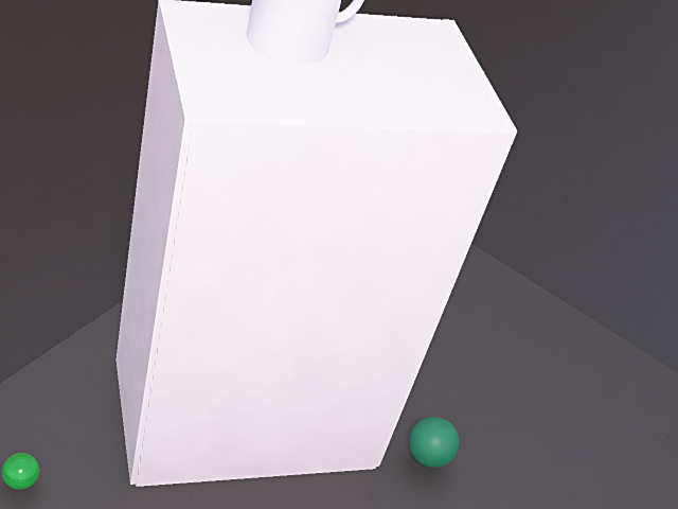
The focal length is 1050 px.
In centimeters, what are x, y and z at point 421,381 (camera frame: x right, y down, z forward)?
(11.9, 18.4, 151.9)

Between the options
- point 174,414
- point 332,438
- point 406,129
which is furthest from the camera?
point 332,438

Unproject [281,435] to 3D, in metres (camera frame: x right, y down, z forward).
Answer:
(-0.071, 0.222, 1.282)

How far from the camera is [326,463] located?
4.430 feet

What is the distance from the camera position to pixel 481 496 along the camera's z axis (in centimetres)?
139.0

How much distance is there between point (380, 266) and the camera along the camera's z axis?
1111 millimetres

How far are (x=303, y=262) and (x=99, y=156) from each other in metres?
1.931

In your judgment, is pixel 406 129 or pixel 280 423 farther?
pixel 280 423

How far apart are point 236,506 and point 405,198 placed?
484 millimetres

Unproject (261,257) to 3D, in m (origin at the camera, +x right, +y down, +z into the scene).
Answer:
(-0.079, 0.003, 1.058)

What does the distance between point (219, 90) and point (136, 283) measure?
1.139ft

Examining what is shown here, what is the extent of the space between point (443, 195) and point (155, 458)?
0.487 m

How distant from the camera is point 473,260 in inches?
68.73

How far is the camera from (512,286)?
5.637ft

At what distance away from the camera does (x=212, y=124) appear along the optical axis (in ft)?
3.044

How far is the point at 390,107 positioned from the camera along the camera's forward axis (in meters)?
1.007

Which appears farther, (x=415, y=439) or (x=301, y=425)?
(x=415, y=439)

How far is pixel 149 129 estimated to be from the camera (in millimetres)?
1120

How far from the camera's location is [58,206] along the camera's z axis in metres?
2.703

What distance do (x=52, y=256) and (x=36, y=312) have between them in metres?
0.193

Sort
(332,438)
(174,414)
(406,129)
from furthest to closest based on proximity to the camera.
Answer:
(332,438), (174,414), (406,129)

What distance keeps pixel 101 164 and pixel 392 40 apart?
1896 millimetres
